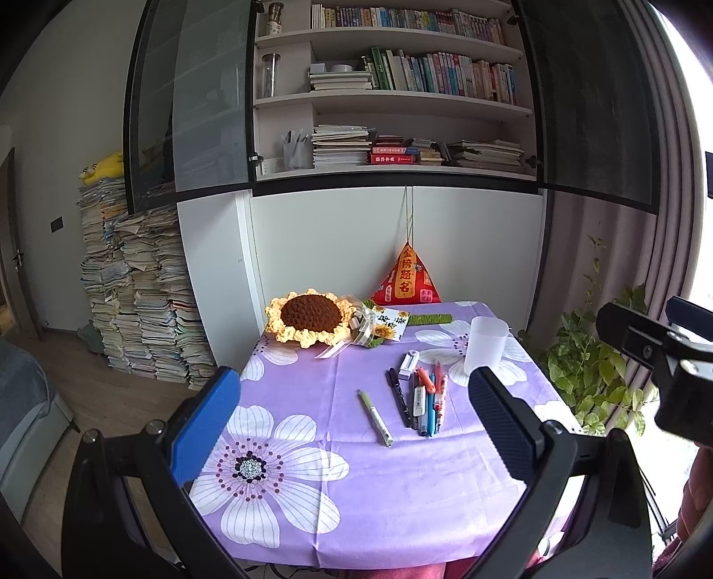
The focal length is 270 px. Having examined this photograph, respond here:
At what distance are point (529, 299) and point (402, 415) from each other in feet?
2.895

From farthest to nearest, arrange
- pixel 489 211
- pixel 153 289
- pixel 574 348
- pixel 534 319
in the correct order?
pixel 534 319 > pixel 153 289 > pixel 489 211 > pixel 574 348

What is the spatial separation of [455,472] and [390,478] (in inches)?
3.38

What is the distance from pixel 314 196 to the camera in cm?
80.7

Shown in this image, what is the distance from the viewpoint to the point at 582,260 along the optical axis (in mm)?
716

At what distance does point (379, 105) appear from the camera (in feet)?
2.810

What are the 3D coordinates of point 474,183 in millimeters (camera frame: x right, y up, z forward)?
(395, 364, 816)

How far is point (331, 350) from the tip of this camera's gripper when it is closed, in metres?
0.413

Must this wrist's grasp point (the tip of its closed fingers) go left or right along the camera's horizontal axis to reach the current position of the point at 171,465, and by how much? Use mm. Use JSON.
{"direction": "left", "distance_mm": 54}

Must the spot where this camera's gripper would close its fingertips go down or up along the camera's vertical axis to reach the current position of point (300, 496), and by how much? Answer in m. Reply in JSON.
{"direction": "down", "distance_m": 0.220}

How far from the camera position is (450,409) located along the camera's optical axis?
1.287 feet

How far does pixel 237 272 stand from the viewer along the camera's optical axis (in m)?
0.829

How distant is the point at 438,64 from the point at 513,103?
34.3 cm

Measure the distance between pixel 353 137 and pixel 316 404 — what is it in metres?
0.783

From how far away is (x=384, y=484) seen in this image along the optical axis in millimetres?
279

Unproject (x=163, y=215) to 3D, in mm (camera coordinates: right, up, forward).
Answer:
(-727, 280, 804)

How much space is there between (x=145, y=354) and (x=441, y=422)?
56.40 inches

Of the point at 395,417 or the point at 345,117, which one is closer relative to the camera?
the point at 395,417

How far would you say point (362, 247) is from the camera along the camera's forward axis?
875 millimetres

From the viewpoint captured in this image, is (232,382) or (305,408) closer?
(232,382)

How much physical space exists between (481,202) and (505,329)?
556mm

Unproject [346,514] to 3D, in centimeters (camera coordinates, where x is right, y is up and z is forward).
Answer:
(-1.4, -26.2, 24.1)

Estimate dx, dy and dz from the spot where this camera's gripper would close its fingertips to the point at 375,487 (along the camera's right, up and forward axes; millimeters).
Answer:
(23, -210, 146)

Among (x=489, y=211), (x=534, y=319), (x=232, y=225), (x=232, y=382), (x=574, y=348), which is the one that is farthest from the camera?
(x=534, y=319)

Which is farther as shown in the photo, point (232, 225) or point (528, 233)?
point (528, 233)

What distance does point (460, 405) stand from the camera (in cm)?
39.5

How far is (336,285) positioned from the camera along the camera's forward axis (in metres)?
0.923
